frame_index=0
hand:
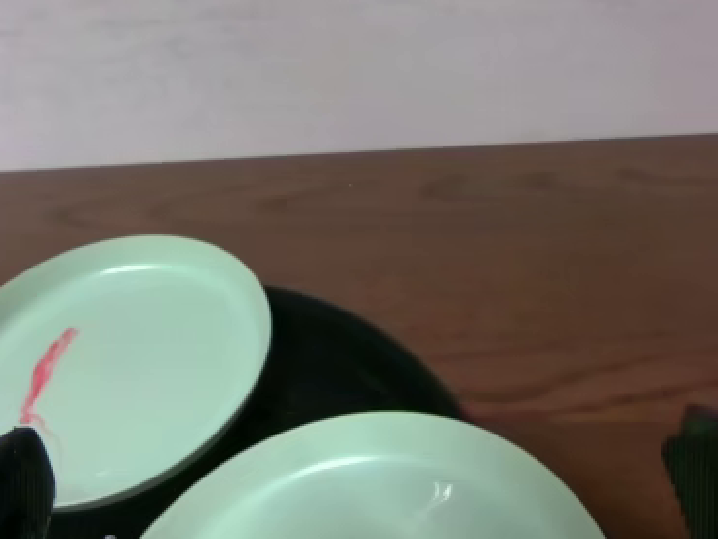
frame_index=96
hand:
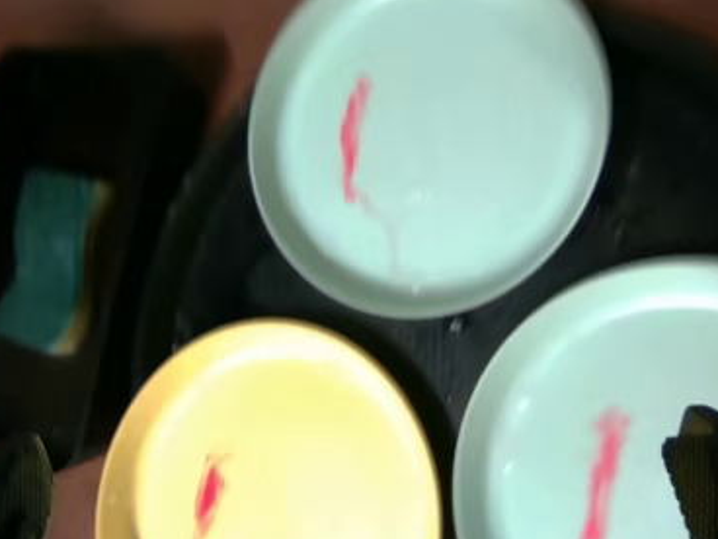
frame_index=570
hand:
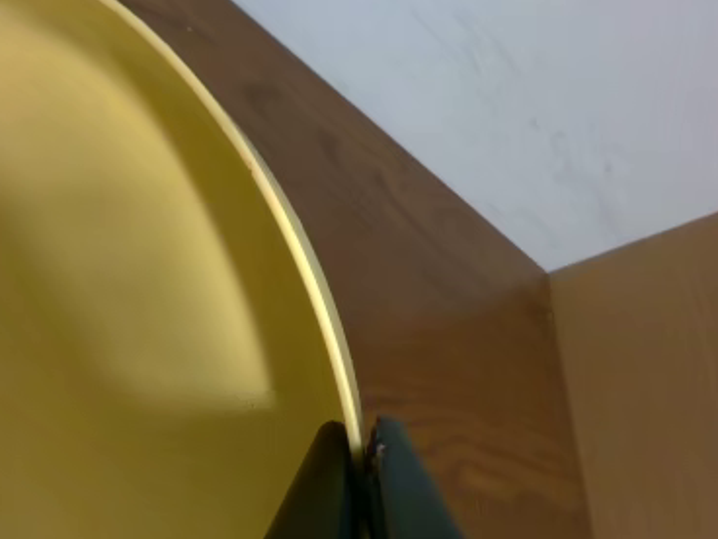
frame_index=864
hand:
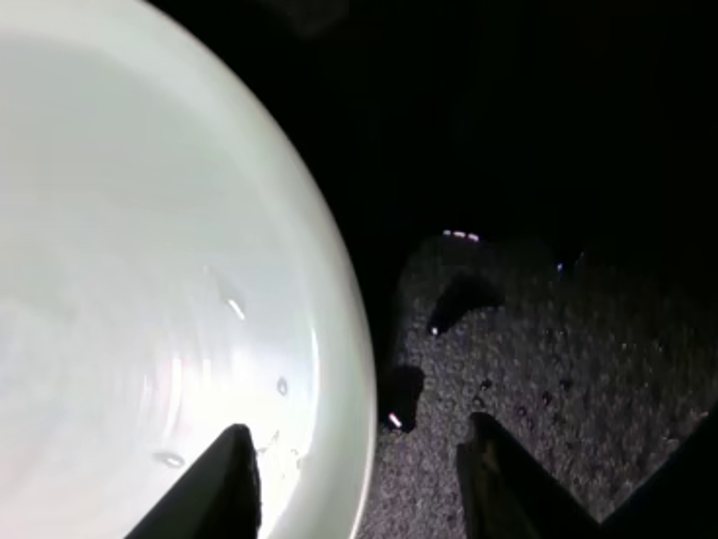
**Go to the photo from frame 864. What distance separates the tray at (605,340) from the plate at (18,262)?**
Approx. 133 mm.

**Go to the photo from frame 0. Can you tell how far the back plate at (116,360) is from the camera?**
Approx. 357 mm.

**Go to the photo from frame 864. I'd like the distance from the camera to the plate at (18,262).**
Approx. 146 mm.

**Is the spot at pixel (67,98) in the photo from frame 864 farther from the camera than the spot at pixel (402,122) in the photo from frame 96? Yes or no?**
No.

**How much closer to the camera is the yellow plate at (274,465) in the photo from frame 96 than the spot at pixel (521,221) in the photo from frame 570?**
524 mm.

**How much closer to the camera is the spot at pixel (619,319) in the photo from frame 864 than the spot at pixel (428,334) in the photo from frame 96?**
188 mm.

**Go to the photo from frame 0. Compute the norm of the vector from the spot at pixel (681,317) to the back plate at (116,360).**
Approx. 333 mm.

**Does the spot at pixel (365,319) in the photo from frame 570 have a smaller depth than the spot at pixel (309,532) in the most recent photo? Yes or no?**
No.

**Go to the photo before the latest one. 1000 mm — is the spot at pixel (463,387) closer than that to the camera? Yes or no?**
Yes.

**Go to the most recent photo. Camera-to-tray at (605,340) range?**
Approx. 136 mm.

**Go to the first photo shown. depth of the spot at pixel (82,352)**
Approx. 363 mm.

